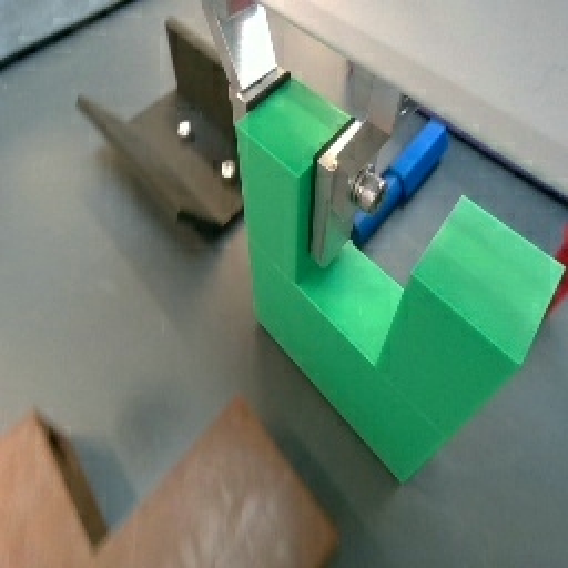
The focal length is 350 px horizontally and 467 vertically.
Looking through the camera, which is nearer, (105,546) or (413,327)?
(413,327)

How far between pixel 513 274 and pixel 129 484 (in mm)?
172

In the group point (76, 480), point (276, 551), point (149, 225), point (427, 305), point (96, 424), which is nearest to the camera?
point (427, 305)

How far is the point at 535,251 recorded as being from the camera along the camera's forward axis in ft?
0.324

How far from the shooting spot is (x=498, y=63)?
5.8cm

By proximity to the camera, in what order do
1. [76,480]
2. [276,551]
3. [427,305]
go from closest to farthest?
[427,305]
[276,551]
[76,480]

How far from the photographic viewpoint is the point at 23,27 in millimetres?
330

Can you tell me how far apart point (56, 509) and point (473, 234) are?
0.167 meters

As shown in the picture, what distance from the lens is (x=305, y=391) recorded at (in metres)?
0.185

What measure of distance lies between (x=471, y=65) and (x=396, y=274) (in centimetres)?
16.2

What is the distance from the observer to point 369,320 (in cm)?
14.4

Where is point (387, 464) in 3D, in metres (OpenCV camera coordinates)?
(0.053, 0.065, 0.166)

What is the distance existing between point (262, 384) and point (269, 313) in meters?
0.029

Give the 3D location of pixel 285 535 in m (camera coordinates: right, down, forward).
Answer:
(0.003, 0.071, 0.129)

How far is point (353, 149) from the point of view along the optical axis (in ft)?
0.374

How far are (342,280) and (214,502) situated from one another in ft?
0.284

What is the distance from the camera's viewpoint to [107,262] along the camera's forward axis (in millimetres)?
224

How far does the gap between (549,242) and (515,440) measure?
4.43 inches

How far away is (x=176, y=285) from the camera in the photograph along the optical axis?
8.51 inches

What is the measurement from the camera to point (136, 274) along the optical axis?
0.722ft

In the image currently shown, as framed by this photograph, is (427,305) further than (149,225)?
No

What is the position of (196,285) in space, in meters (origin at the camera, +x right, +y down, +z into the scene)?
(-0.051, 0.001, 0.216)

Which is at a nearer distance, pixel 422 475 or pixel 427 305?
pixel 427 305
